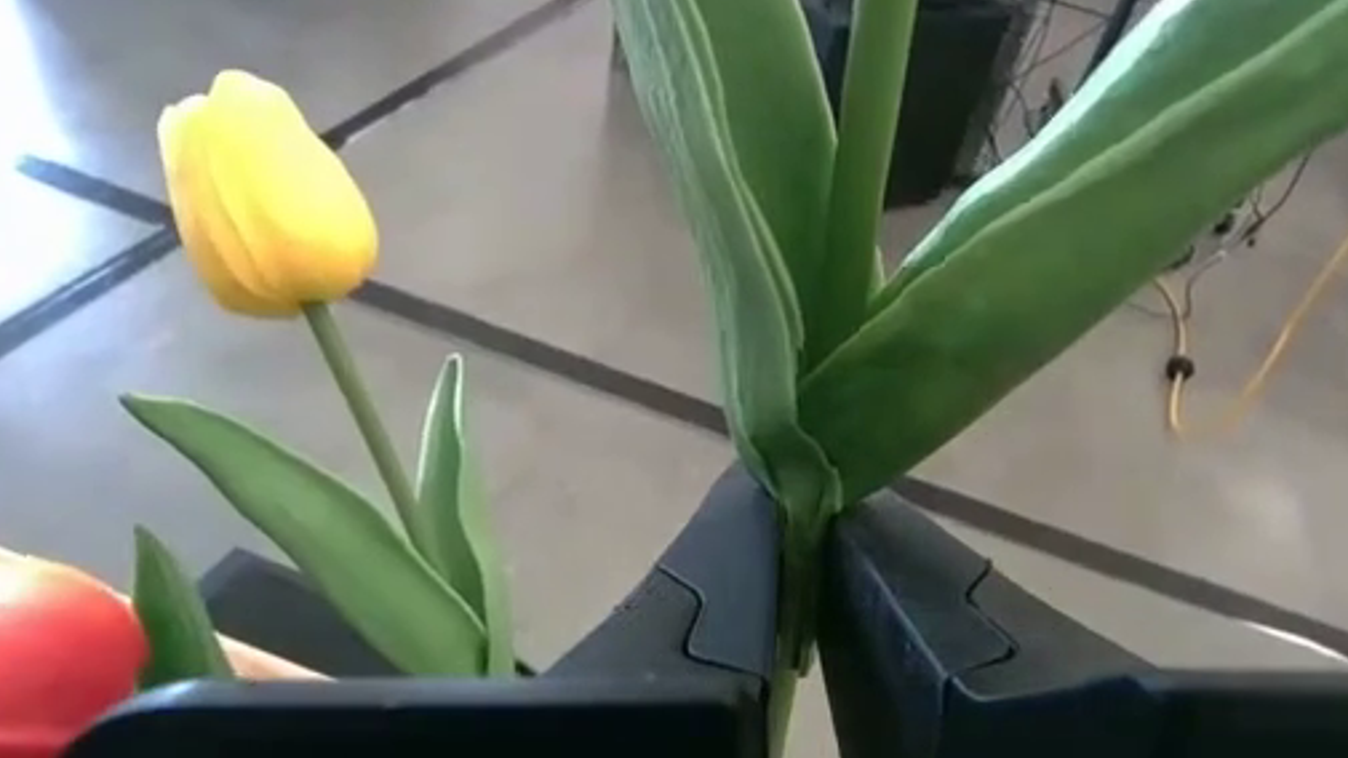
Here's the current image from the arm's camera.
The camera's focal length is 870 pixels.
Query: Let me know whether the yellow tulip seen at (x=270, y=212) exceeds 1.6 cm in width. True or false?
Result: true
Query: What's the camera depth reading for the green tulip leaf seen at (x=455, y=532)? Roughly is fine. Tell me briefly.
Result: It's 19 cm away.
Query: What's the depth of the red tulip seen at (x=12, y=641) in this frame? Roughly is fine. Tell me briefly.
Result: Looks like 7 cm.
